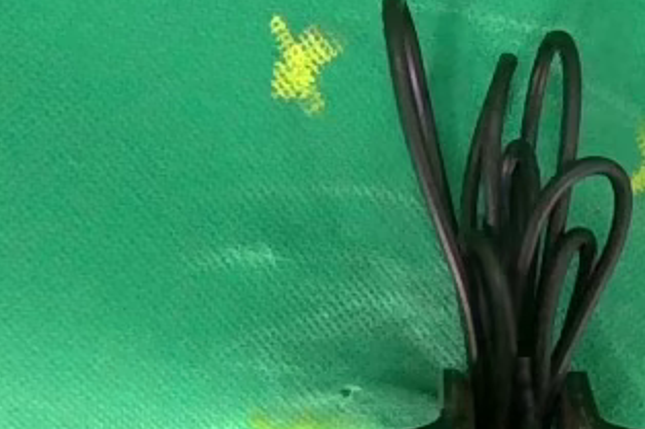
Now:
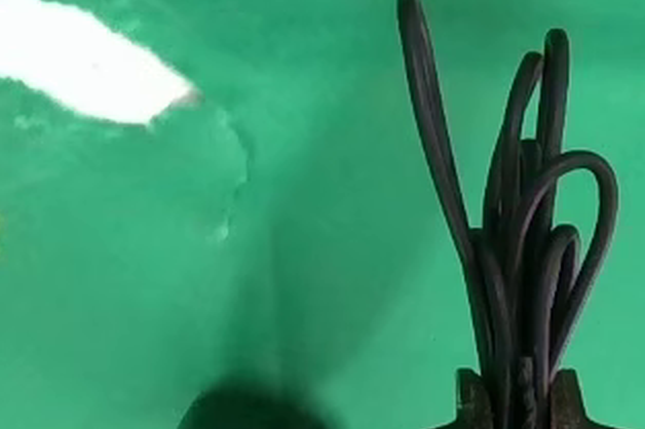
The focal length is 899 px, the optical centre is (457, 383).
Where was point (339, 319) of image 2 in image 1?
out of view
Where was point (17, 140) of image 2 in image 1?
out of view
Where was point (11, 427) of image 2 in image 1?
out of view
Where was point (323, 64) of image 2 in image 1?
out of view
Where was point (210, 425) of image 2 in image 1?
out of view
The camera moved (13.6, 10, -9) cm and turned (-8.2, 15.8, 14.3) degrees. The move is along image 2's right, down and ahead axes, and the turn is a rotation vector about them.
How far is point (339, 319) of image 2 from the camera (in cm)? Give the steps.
Match in image 1: out of view, so can't triangulate
Depth by eye ≈ 33.8 cm
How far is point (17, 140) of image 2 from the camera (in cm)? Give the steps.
Match in image 1: out of view, so can't triangulate
Depth by eye ≈ 27.9 cm
